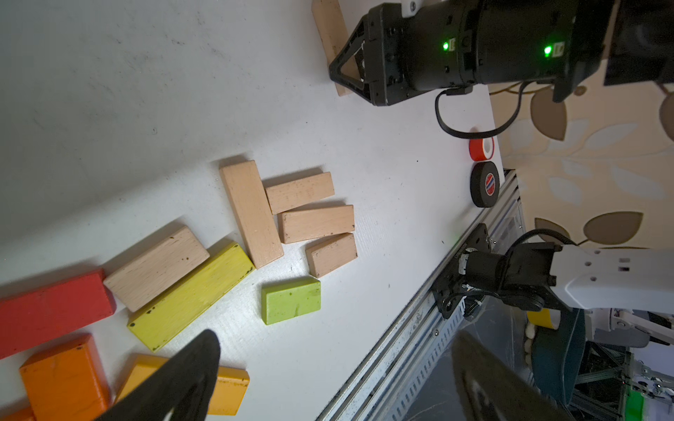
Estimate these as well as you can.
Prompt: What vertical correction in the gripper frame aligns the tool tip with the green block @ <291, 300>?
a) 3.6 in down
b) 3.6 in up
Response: a

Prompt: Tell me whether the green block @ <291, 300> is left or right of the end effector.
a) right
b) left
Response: b

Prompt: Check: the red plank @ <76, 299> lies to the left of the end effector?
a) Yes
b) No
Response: a

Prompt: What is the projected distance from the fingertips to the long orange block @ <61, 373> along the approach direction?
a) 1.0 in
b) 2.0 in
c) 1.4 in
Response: a

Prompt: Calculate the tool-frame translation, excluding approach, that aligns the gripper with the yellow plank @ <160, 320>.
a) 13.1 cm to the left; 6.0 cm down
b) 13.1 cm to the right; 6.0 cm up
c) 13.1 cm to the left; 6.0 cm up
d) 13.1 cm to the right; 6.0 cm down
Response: a

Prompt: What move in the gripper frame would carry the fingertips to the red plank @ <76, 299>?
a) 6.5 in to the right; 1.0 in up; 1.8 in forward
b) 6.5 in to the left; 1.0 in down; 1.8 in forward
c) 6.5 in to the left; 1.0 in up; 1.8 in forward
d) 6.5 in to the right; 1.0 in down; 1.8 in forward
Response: b

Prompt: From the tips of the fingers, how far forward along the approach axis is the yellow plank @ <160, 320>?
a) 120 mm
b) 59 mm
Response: b

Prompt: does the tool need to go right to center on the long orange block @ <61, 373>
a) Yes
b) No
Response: b

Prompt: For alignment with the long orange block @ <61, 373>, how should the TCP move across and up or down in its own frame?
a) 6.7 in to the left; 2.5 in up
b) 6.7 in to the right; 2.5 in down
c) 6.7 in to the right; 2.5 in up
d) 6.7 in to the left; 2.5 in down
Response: d

